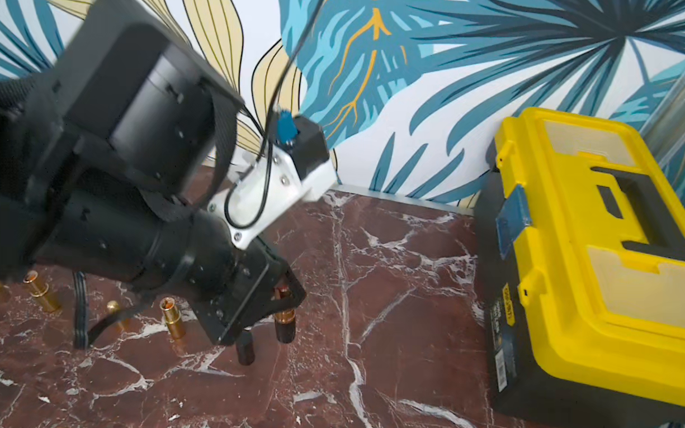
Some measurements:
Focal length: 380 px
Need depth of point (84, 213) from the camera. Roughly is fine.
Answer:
Its depth is about 17 cm.
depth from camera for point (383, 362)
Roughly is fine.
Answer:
It's 45 cm away.
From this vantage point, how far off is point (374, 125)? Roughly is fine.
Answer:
Estimated at 63 cm.
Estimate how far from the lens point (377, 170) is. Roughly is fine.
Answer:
68 cm or so.
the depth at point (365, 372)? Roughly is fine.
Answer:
Around 44 cm.
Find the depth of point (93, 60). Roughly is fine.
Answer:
It's 15 cm away.
